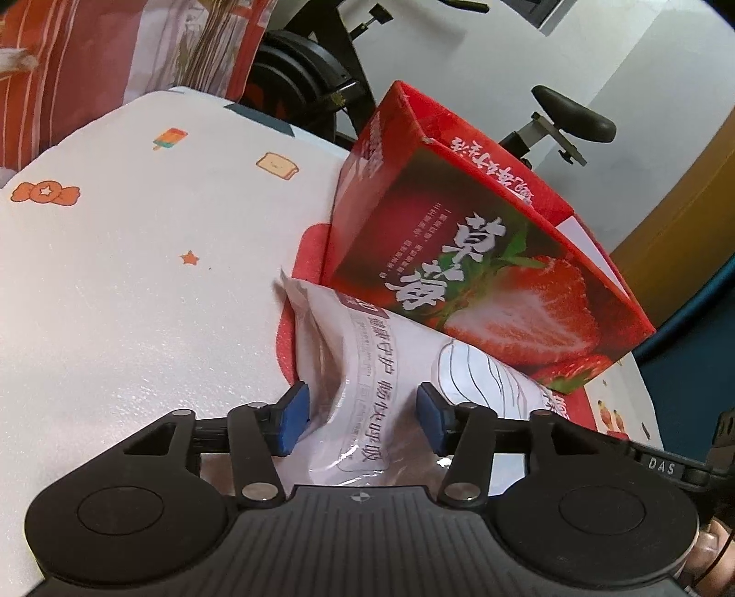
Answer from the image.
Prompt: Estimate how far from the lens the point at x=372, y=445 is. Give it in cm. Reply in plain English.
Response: It's 14.3 cm away.

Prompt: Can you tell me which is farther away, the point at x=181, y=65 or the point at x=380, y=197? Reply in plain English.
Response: Looks like the point at x=181, y=65.

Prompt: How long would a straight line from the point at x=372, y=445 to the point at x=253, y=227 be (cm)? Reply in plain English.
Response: Just about 18.7 cm.

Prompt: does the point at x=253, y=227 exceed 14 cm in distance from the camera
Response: Yep.

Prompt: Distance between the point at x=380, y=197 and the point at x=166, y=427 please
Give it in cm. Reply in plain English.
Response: 15.6 cm

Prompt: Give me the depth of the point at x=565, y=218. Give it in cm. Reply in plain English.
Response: That's 42.0 cm.

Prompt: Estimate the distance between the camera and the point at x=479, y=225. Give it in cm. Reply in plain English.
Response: It's roughly 19.1 cm from the lens.

